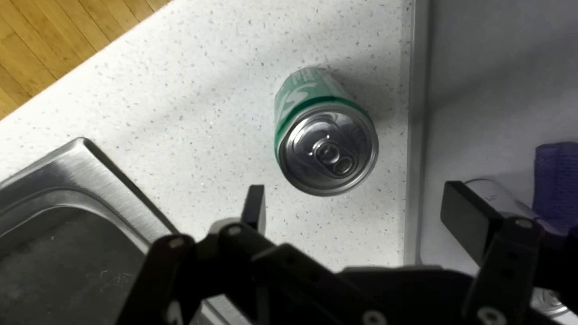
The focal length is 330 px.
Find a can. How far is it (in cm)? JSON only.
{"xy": [326, 136], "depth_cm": 16.9}
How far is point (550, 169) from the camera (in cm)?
29.0
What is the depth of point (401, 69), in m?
0.263
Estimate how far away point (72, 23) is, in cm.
111.9
